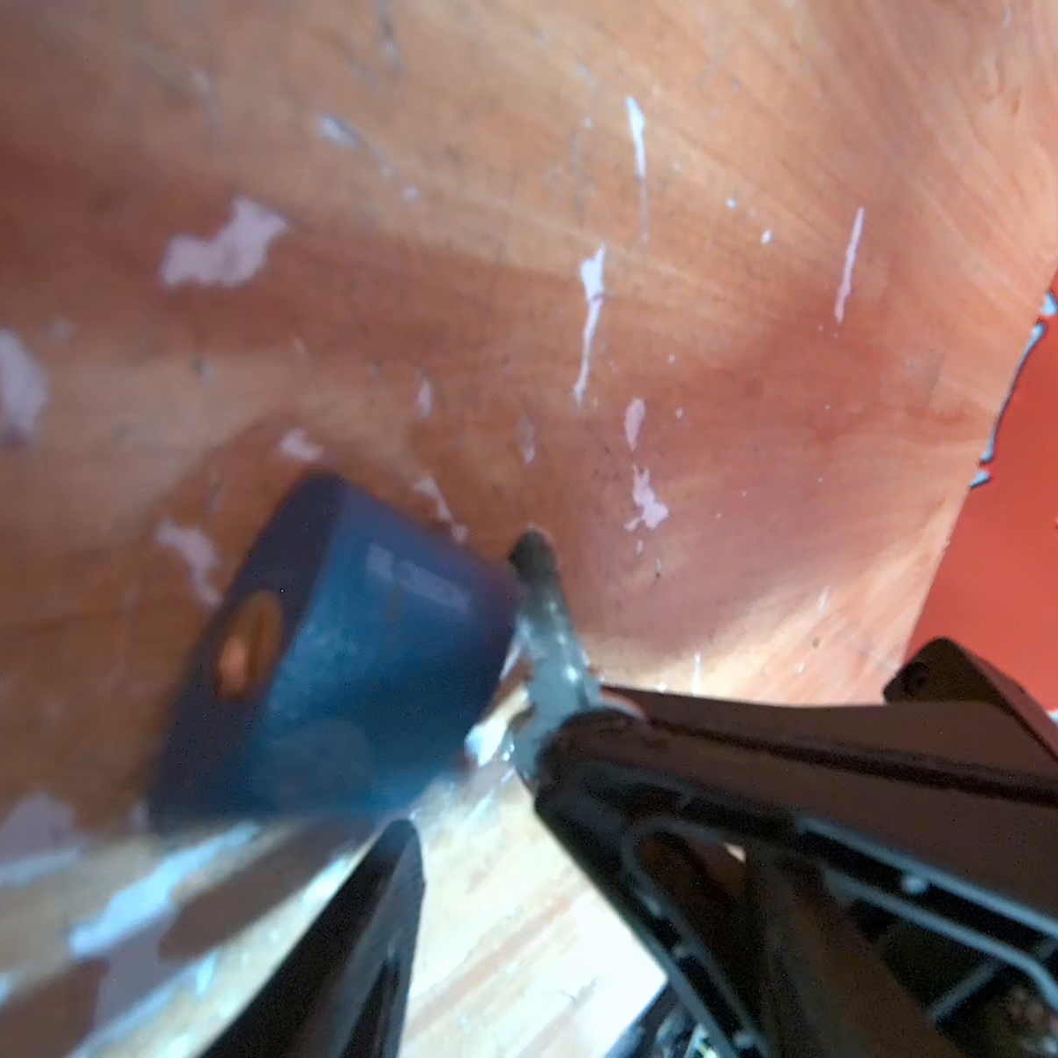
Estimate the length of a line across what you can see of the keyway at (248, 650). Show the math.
True size ≈ 1.1 cm
Opposite edges: (227, 698), (274, 596)
Apparent size = √((274 - 227)² + (698 - 596)²) = 112 px
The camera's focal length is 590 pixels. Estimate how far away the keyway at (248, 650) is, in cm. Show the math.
Depth = focal length × true size / apparent size = 590 × 1.1 / 112 = 5.8 cm
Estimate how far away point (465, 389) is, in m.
0.082
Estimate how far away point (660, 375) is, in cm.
11.5
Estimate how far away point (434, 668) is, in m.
0.074
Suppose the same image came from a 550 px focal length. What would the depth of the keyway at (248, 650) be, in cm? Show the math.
Depth = focal length × true size / apparent size = 550 × 1.1 / 112 = 5.4 cm
